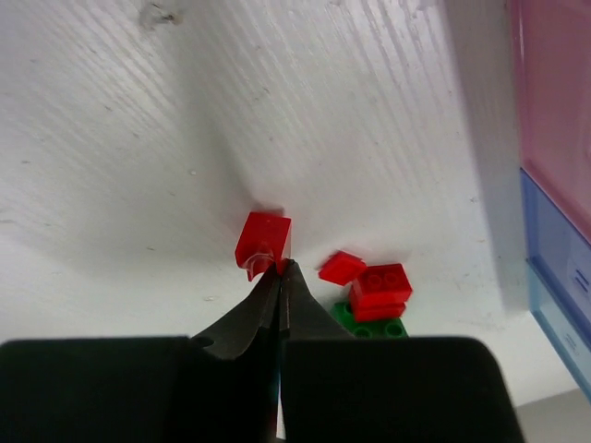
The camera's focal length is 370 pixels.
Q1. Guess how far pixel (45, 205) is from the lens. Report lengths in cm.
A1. 11.7 centimeters

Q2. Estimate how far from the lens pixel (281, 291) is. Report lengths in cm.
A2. 11.1 centimeters

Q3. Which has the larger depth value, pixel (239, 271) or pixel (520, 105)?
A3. pixel (239, 271)

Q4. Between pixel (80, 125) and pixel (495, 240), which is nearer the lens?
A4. pixel (80, 125)

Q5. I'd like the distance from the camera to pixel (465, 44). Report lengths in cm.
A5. 9.8 centimeters

